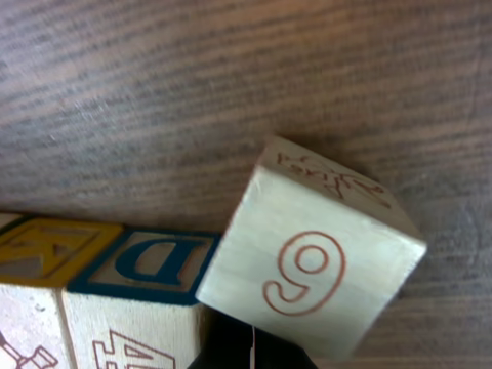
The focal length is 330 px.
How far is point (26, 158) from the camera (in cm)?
9.1
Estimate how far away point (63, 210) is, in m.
0.095
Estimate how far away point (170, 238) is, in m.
0.088
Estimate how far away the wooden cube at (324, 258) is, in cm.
5.7
